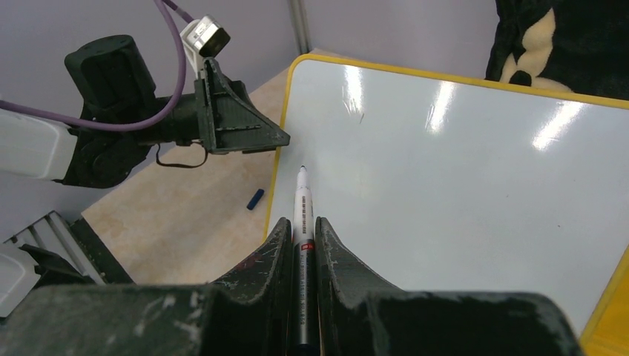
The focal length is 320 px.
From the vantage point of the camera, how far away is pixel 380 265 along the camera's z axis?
356 mm

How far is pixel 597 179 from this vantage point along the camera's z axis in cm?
25.0

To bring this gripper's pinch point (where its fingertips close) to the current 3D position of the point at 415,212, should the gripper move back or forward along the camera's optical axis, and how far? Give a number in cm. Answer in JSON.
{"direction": "forward", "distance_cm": 17.9}

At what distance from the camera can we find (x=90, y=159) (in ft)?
1.091

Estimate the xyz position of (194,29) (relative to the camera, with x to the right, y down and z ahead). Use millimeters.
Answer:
(-136, -171, 361)

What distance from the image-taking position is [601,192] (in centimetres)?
25.0

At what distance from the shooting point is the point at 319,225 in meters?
0.125

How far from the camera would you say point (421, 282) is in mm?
336

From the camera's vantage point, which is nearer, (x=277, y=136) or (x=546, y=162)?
(x=546, y=162)

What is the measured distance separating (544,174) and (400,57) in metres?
0.573

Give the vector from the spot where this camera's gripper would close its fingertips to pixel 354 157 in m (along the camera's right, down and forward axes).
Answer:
(0.048, -0.045, 0.203)

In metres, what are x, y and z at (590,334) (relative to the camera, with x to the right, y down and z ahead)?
(0.233, 0.131, 0.269)

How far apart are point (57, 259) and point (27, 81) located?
33.6 centimetres

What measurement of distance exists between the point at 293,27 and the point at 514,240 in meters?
0.811

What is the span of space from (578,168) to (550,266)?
8.7 centimetres

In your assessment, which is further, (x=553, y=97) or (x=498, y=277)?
(x=498, y=277)

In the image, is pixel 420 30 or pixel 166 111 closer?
pixel 166 111

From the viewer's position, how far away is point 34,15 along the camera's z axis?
1.626 ft

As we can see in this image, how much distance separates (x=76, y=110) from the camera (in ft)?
1.921

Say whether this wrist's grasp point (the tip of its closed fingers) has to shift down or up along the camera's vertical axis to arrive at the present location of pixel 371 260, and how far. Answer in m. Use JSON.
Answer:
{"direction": "down", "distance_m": 0.070}

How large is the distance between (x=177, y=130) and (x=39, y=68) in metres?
0.359

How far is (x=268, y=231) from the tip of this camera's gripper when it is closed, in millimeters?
294

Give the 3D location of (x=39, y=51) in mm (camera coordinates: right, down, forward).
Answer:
(-448, -209, 517)

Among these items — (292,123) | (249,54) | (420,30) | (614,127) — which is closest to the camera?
(614,127)

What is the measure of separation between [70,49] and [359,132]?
0.537 m

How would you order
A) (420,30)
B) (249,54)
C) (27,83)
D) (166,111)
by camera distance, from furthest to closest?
(249,54), (420,30), (27,83), (166,111)

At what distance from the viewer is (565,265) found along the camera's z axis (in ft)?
0.884
